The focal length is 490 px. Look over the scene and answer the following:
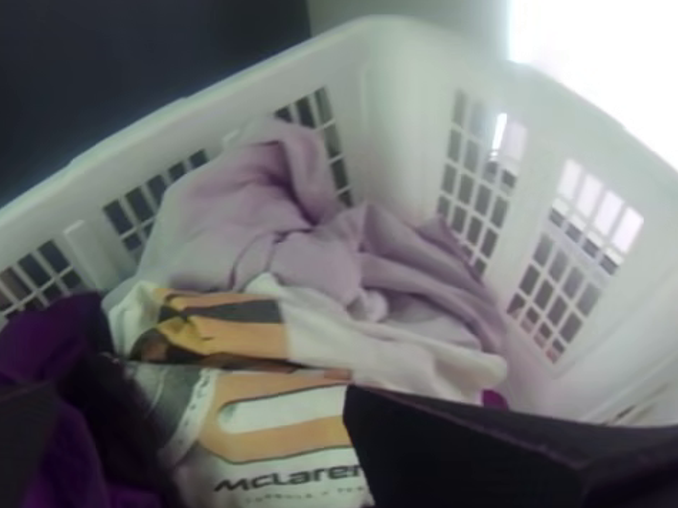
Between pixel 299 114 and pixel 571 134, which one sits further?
pixel 299 114

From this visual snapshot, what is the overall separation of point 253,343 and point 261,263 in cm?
7.6

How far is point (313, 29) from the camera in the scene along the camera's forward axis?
108.3cm

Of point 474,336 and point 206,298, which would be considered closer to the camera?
point 206,298

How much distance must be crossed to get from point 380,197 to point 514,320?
194mm

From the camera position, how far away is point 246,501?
0.795ft

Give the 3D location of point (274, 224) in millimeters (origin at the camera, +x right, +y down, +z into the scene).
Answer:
(-52, -24, 401)

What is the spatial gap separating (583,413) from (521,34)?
524 millimetres

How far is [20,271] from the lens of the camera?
1.151 feet

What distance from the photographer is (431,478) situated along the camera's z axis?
79 millimetres

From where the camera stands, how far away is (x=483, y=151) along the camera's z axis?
43.0cm

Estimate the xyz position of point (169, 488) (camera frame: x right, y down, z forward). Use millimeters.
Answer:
(-88, 132, 240)

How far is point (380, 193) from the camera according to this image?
0.535 m

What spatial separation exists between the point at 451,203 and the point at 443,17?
1.474ft

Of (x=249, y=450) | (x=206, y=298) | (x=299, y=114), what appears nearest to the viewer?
(x=249, y=450)

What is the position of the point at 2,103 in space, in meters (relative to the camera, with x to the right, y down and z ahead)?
(-0.547, -0.268, 0.659)

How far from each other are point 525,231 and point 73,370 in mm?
385

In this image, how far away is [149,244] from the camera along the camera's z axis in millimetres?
375

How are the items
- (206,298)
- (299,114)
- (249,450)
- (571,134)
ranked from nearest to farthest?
(249,450) < (206,298) < (571,134) < (299,114)

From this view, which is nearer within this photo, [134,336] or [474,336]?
[134,336]

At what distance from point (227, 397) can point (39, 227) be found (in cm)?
23.0

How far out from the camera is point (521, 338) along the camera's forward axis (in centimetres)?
48.3

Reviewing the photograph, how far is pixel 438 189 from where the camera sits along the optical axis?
500 mm
